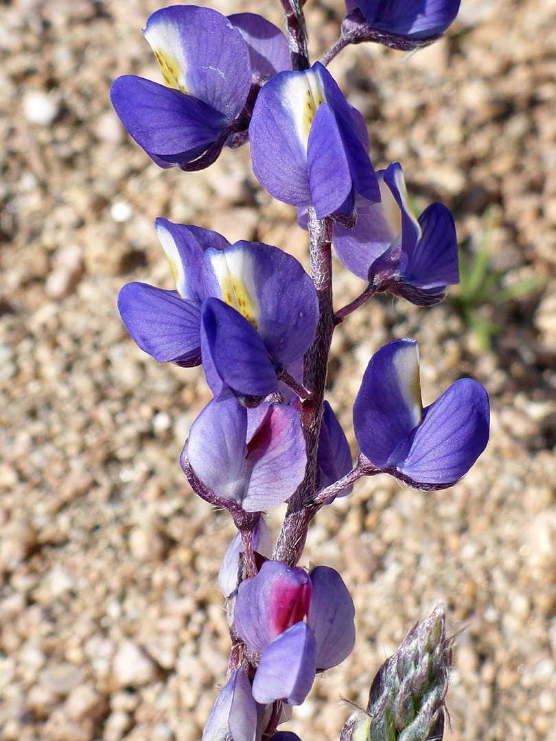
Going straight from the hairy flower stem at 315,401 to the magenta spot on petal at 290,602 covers 2 cm.
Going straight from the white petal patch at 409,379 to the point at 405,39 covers 3 cm.
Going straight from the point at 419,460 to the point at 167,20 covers 5 cm.
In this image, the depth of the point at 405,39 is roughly 11 cm.
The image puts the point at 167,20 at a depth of 11 cm.
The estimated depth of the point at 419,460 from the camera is 11 cm.
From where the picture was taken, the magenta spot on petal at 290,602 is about 11 cm away.
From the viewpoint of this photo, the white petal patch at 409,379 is 11 cm away.
